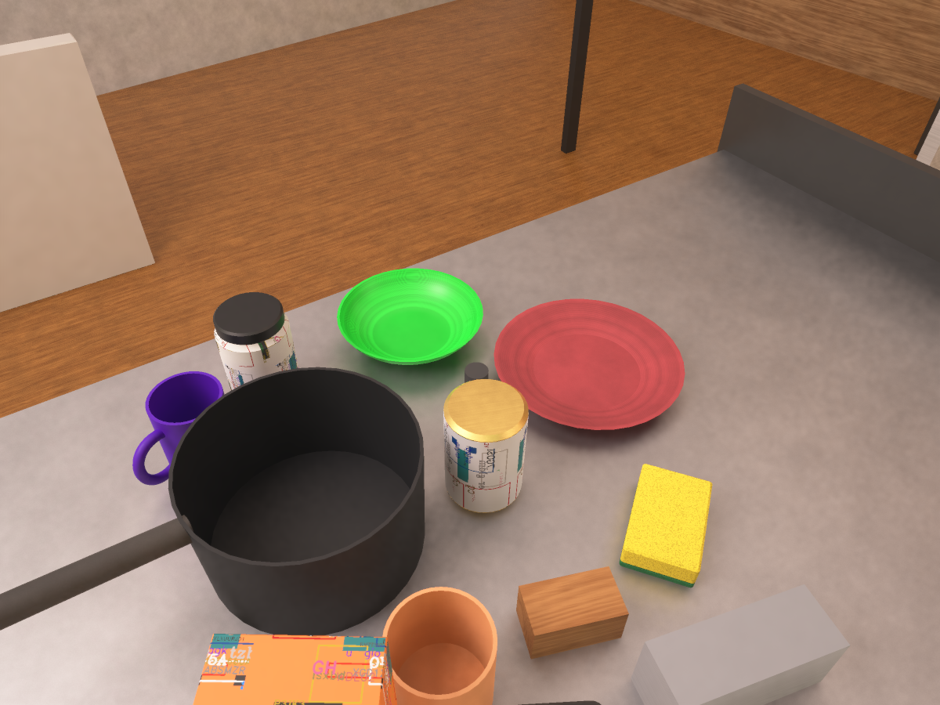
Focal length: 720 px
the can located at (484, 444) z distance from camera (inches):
23.7
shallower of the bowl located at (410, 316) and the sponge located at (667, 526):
sponge
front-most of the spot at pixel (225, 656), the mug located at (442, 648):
spot at pixel (225, 656)
